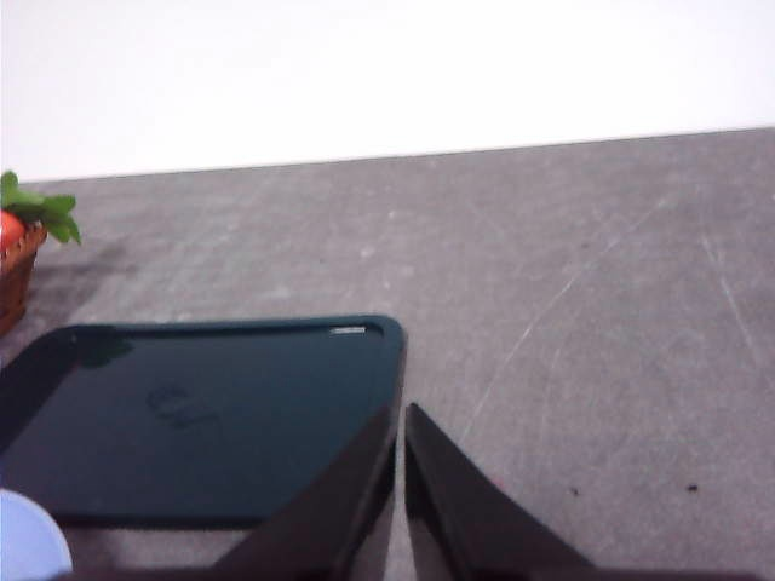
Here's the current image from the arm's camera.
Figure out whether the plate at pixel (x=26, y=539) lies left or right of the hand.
Left

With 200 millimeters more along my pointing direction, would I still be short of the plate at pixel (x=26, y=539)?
No

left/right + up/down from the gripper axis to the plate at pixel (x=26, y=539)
Left by 170 millimeters, down by 124 millimeters

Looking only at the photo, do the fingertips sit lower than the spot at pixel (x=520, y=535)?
No

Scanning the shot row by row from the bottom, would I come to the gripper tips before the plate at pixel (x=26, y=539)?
No

